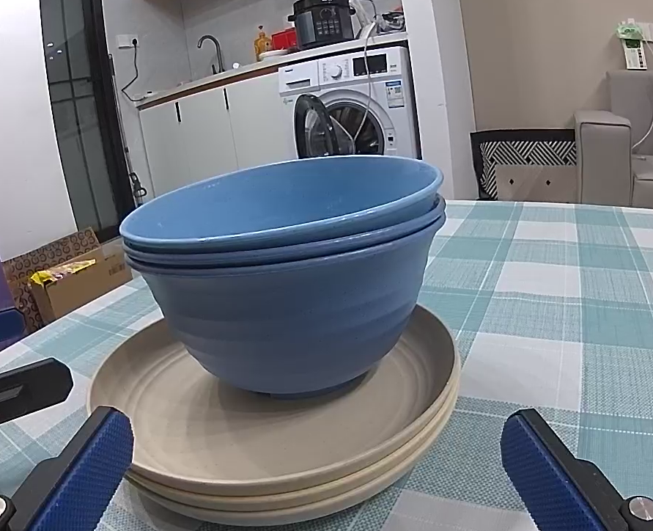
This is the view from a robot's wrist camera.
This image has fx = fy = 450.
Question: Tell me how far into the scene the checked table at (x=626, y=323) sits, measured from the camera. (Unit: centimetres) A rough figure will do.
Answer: 28

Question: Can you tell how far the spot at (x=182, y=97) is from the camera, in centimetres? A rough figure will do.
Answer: 240

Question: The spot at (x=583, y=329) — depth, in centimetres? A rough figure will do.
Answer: 28

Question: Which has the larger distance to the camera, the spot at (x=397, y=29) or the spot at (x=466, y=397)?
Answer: spot at (x=397, y=29)

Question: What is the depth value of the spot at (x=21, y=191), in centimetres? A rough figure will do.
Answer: 149

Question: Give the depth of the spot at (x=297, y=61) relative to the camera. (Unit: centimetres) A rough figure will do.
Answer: 193

